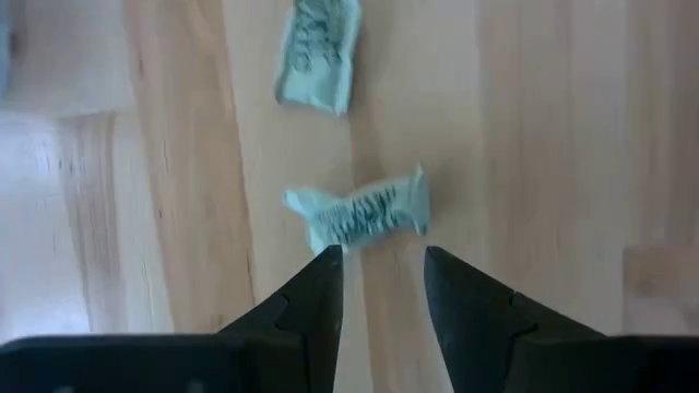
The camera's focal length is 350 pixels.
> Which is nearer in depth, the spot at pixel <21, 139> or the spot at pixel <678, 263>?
the spot at pixel <678, 263>
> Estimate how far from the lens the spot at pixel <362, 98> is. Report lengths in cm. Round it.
13 cm
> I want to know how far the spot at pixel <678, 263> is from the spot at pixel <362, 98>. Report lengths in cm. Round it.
12 cm
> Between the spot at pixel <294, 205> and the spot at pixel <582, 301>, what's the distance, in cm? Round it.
11 cm
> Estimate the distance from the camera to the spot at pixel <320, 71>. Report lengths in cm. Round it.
12 cm
